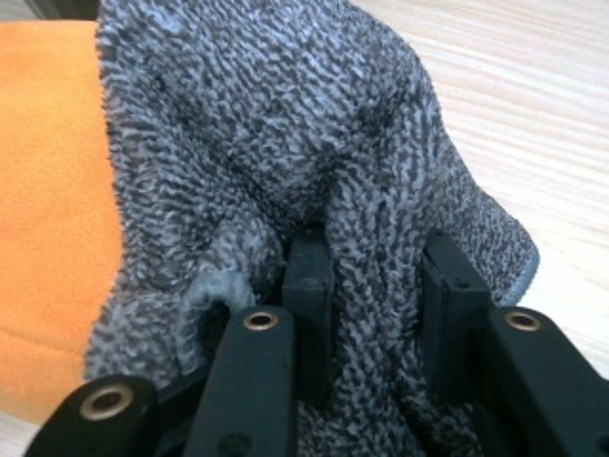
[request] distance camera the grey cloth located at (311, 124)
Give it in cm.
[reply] 8.2
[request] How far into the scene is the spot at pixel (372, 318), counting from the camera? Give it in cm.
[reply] 8.2
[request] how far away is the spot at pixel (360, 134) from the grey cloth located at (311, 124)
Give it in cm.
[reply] 1.0
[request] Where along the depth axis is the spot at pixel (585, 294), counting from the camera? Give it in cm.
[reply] 18.0
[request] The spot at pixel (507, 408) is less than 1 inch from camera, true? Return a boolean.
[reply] false
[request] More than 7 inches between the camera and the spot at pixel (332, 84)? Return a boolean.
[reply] false
